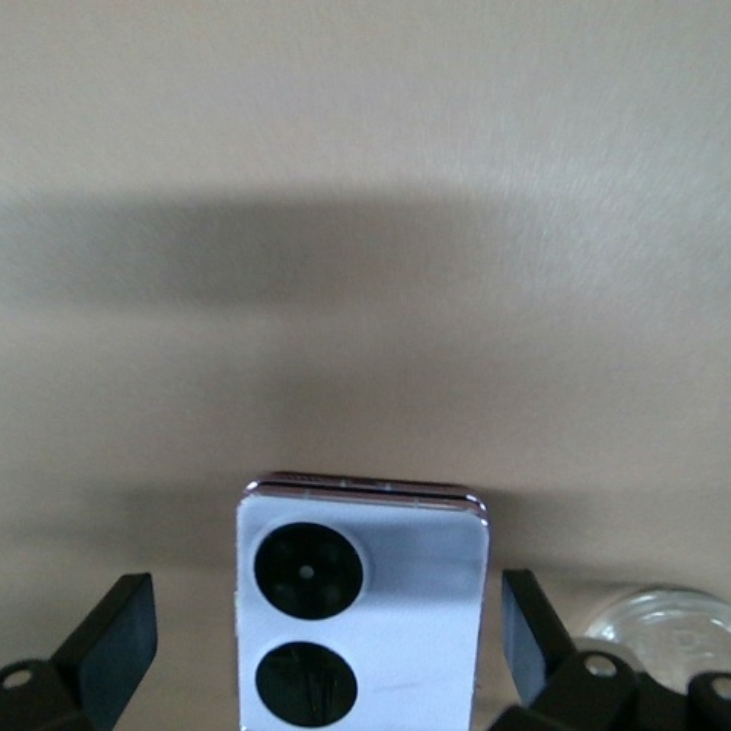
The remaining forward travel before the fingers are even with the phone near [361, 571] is 0.5 inches.
